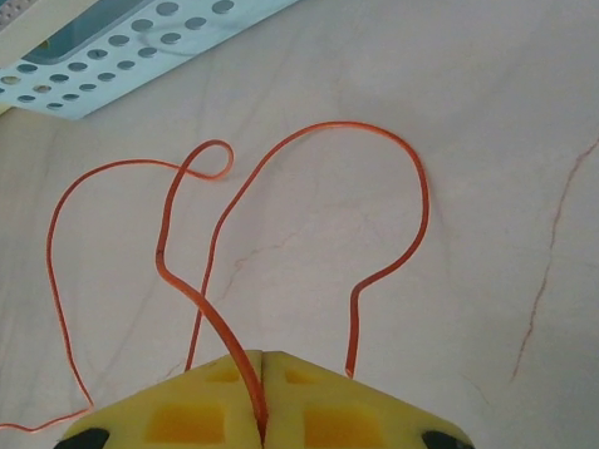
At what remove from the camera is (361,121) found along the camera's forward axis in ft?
0.565

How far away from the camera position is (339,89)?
7.02 inches

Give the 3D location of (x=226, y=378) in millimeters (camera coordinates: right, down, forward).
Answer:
(-12, 25, 82)

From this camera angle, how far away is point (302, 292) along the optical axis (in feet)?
0.585

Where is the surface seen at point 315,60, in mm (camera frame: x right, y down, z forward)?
(6, -62, 185)

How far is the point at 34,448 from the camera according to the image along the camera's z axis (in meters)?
0.259

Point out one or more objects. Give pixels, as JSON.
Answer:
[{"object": "orange cable", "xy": [328, 126]}]

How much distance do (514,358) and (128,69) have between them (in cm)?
19.0

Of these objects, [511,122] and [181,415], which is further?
[511,122]

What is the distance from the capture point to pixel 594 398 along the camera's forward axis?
0.129 meters

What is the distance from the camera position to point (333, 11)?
0.183 metres

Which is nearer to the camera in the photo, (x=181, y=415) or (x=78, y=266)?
(x=181, y=415)

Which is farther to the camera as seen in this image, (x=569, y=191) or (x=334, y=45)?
(x=334, y=45)

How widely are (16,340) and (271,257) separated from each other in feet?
0.629

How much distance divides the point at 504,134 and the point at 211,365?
109 mm

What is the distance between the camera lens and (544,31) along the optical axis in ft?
0.470

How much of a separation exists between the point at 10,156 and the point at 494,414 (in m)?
0.315

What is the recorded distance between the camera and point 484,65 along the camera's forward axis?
0.497ft
